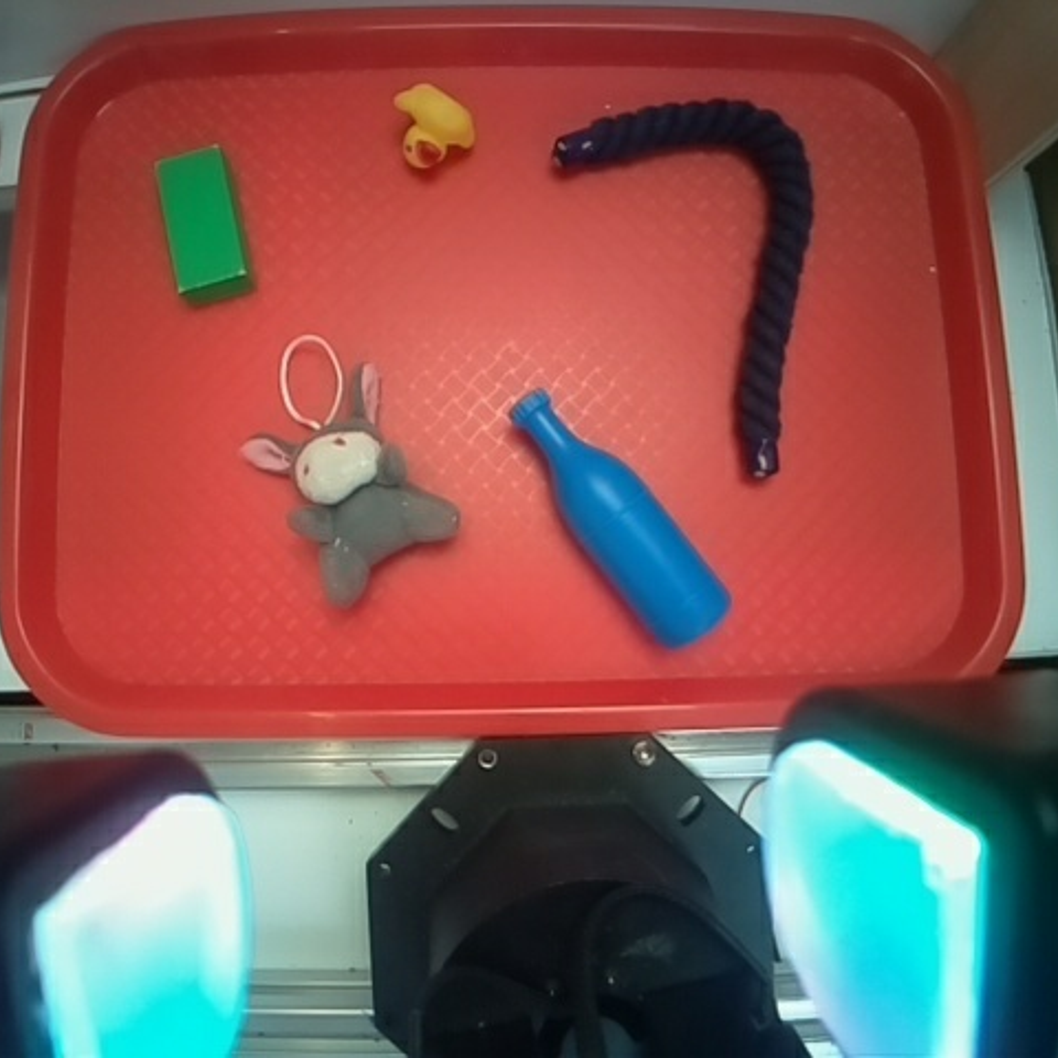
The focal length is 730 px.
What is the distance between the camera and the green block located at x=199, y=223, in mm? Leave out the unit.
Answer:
297
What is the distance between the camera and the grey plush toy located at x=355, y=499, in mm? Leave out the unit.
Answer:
285
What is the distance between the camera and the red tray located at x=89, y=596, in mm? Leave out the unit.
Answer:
292
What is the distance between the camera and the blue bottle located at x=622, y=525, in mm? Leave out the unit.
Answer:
280
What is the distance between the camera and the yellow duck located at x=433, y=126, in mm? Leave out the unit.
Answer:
298
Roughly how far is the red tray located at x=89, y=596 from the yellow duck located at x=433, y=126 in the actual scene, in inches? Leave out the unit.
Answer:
9.5
